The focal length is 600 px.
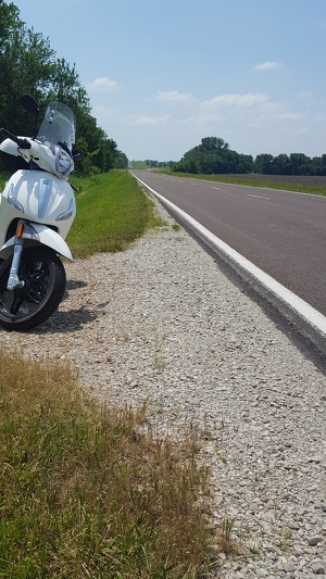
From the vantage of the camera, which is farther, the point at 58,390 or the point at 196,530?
the point at 58,390

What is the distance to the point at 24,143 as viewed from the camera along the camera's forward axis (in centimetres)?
525

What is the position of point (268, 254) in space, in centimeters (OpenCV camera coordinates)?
(154, -51, 870)

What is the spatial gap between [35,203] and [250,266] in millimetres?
3421

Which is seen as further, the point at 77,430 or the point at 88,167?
the point at 88,167

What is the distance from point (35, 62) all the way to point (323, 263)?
42582 mm

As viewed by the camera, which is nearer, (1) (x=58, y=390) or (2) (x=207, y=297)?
(1) (x=58, y=390)

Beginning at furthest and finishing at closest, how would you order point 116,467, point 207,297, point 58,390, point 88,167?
point 88,167 → point 207,297 → point 58,390 → point 116,467

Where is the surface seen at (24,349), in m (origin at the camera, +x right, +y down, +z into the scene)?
(-1.04, 0.45, 4.58)

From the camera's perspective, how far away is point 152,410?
3421mm

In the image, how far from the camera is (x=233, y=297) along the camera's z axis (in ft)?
20.1

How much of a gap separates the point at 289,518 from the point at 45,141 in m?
4.30

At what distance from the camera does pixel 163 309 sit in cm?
563

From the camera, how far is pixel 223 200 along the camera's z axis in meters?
22.5

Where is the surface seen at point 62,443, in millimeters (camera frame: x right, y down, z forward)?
(-453, 694, 2773)

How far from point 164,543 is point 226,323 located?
10.2ft

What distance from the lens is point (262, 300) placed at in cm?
594

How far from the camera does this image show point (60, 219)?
5298mm

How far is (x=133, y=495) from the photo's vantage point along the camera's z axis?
240 cm

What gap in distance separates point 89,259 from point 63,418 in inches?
223

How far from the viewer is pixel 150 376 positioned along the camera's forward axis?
3911mm

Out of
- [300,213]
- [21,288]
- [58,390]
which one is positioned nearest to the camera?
[58,390]

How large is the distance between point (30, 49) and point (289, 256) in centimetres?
4412
